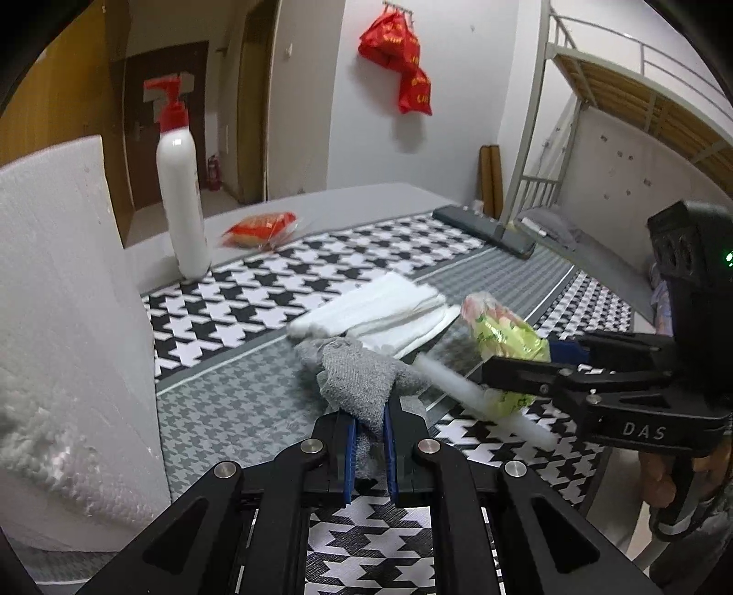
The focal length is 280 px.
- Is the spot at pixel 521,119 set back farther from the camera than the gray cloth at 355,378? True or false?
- true
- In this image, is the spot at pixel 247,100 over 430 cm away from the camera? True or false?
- false
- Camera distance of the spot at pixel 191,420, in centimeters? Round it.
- 14 cm
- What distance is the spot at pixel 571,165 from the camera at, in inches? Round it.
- 58 in
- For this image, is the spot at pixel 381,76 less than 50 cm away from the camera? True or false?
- false
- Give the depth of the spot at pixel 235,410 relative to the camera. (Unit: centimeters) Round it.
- 15 cm
